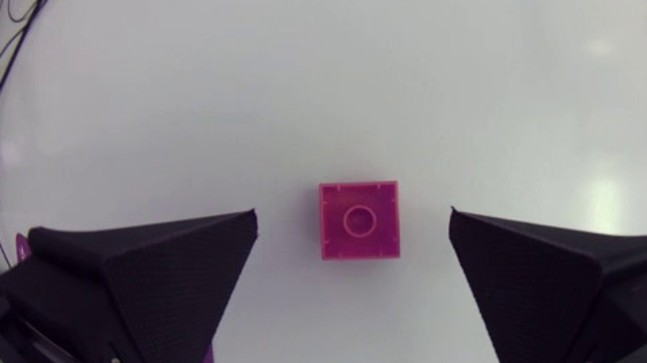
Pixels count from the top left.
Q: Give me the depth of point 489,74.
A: 13.7 centimetres
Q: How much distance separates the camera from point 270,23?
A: 15.4 centimetres
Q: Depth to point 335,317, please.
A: 14.3 centimetres
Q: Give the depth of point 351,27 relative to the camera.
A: 14.7 centimetres
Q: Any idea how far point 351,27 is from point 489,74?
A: 7.9 centimetres
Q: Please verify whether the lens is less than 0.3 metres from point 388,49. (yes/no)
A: yes
